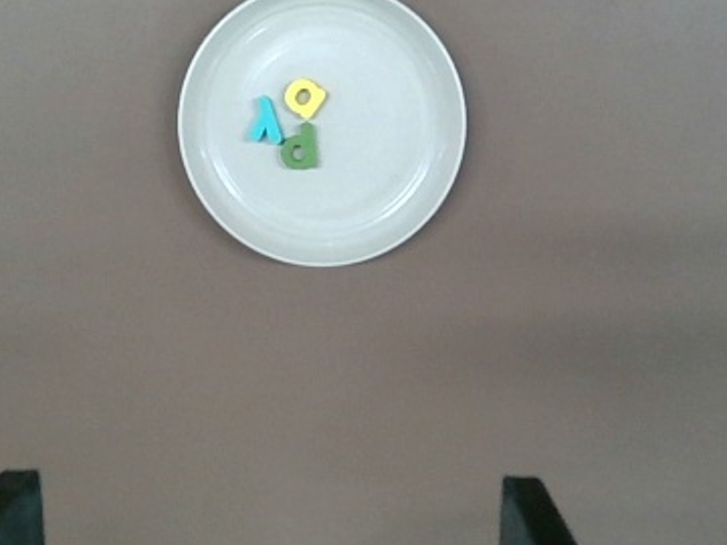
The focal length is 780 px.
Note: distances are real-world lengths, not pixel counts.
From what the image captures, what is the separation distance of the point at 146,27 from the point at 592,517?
510 millimetres

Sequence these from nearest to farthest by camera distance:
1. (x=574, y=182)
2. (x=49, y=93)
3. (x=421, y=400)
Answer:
(x=49, y=93) < (x=574, y=182) < (x=421, y=400)

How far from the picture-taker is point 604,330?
0.606 m

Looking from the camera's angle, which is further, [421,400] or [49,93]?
[421,400]

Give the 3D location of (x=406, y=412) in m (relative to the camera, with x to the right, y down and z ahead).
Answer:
(0.033, 0.107, 0.617)

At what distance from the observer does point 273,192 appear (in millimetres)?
562

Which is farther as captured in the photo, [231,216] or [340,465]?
[340,465]

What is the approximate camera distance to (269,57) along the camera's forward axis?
534 mm

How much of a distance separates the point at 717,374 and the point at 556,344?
0.130 m

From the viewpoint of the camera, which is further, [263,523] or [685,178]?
[263,523]

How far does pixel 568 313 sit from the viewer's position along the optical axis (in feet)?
1.972

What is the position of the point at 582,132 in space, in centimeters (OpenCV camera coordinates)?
(15.8, -10.2, 56.5)

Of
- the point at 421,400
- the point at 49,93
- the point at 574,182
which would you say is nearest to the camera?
the point at 49,93

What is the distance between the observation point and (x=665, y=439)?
63.2cm

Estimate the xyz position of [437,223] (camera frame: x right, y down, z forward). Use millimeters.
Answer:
(54, -37, 578)

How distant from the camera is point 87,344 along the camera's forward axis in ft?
1.941

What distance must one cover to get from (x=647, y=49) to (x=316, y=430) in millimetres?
375

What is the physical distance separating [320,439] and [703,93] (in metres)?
0.384

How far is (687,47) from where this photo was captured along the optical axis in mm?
552

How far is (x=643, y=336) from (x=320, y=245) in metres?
0.257

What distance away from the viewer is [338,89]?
0.544m

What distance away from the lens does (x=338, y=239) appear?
1.858ft

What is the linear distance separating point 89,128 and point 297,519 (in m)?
0.345
